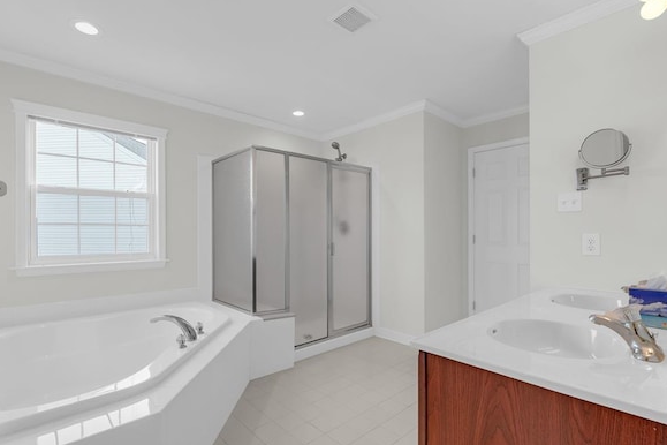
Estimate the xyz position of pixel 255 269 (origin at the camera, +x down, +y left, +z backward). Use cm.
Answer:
(41, 69, -285)

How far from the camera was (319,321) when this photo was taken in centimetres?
333

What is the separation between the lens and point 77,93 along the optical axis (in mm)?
2602

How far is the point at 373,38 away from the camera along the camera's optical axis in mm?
2284

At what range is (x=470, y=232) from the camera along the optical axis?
3886 mm

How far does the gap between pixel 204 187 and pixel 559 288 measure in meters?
3.03

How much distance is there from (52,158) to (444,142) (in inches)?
143

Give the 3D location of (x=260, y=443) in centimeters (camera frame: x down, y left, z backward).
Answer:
(123, 41, -179)

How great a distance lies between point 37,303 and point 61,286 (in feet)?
0.60

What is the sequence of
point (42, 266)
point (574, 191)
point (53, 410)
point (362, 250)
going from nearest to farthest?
point (53, 410) → point (574, 191) → point (42, 266) → point (362, 250)

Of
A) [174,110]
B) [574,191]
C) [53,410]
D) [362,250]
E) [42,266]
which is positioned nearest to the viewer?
[53,410]

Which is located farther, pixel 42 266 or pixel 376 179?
pixel 376 179

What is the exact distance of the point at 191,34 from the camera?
2157 millimetres

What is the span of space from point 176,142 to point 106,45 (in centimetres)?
98

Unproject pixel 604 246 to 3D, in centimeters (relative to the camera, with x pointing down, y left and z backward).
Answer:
(14, -152, -192)

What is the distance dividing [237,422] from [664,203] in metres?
2.64

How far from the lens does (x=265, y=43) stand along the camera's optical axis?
230cm

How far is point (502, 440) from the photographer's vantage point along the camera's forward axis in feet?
2.89

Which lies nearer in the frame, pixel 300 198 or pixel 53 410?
pixel 53 410

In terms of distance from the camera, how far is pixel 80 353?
2314 millimetres

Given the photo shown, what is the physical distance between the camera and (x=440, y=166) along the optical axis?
364cm

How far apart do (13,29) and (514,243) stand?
14.6ft

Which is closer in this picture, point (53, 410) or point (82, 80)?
point (53, 410)
